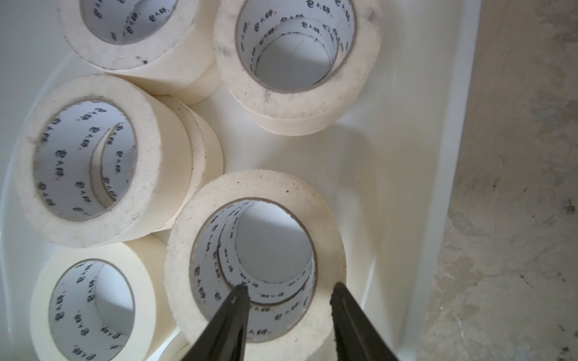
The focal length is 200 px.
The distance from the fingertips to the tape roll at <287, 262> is 98 millimetres.
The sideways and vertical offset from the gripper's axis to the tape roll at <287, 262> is 1 millimetre to the left and 62 millimetres down.
